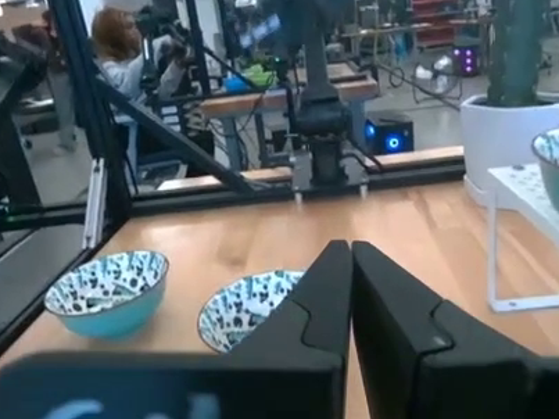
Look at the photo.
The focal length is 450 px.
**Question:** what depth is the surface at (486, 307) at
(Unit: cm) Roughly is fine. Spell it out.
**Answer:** forty-six centimetres

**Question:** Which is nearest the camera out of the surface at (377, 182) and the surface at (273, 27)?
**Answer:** the surface at (273, 27)

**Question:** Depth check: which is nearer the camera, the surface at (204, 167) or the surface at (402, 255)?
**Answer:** the surface at (402, 255)

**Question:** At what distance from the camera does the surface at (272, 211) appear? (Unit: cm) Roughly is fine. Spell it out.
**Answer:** seventy-nine centimetres

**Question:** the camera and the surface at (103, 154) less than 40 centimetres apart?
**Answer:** nope

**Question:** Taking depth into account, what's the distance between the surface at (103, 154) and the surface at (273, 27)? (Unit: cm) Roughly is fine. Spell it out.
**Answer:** forty-four centimetres

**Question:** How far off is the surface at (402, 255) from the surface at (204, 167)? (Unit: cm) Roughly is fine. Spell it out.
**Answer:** forty-two centimetres

